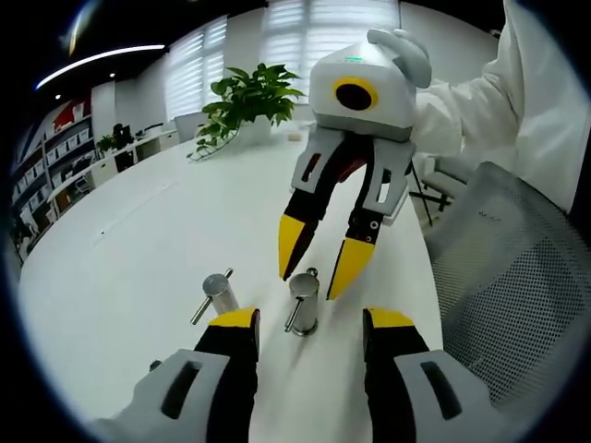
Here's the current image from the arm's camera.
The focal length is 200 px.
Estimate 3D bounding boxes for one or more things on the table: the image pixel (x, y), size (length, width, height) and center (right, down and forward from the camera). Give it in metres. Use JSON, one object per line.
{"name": "metal cylinder with rod", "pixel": [304, 287], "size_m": [0.025, 0.019, 0.065], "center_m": [0.003, 0.070, 0.140]}

